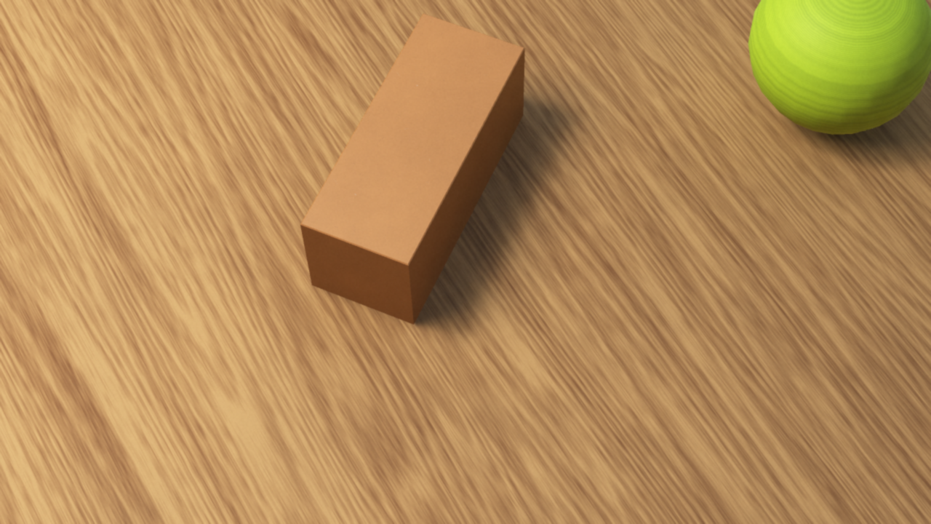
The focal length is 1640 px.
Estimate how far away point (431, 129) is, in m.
0.62
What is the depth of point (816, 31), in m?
0.62
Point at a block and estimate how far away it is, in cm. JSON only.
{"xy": [415, 168], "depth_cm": 61.5}
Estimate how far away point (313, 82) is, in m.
0.69
